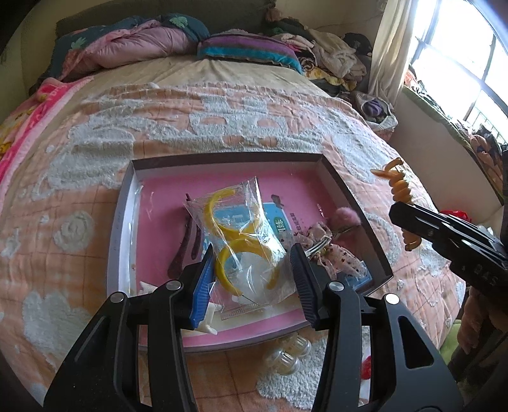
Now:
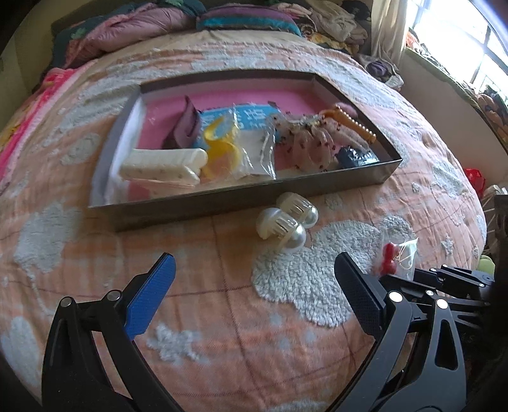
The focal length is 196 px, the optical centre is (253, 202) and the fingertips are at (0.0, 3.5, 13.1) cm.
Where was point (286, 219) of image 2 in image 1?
[286, 359]
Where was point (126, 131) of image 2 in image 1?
[124, 227]
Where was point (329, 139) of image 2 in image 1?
[331, 273]
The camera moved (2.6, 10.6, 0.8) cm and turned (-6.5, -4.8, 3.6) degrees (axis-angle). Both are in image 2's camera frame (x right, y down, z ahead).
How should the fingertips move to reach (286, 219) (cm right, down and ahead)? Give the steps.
Match in image 1: (286, 359)
Lens distortion: too large to triangulate
Depth: about 13.0 cm
Right of the camera = (x - centre x) * depth / focal length = (286 - 253) * 13.0 / 196 = 2.2 cm
Down from the camera = (y - centre y) * depth / focal length = (219 - 202) * 13.0 / 196 = 1.1 cm
Offset = (right, down, depth) - fingertips = (2.2, 1.1, 13.0) - (0.0, 3.5, 13.1) = (2.2, -2.4, -0.1) cm
Would closing now pinch that exact spot? no
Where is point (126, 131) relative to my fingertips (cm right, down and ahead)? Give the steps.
Match in image 1: (124, 227)
Lens distortion: too large to triangulate
Depth: about 18.6 cm
Right of the camera: about -15.0 cm
Down from the camera: about -8.5 cm
Offset = (right, down, depth) - fingertips = (-15.0, -8.5, 18.6) - (0.0, 3.5, 13.1) = (-15.0, -12.0, 5.5) cm
Would closing now pinch that exact spot? no
